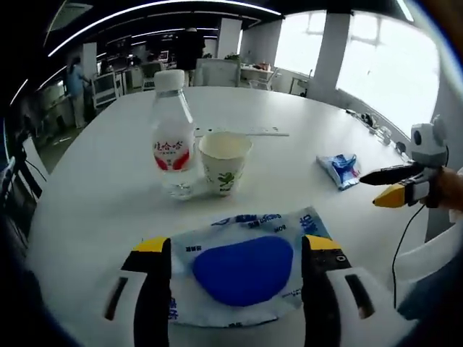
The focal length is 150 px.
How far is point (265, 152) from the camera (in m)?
0.34
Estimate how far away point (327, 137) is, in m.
0.48
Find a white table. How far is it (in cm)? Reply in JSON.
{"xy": [303, 116], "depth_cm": 60.6}
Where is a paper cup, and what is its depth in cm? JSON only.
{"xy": [224, 163], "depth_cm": 18.3}
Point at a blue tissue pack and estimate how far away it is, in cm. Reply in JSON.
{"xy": [339, 170], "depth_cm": 30.0}
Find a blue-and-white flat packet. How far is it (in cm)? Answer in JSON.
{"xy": [242, 271], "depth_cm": 13.4}
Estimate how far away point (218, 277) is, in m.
0.13
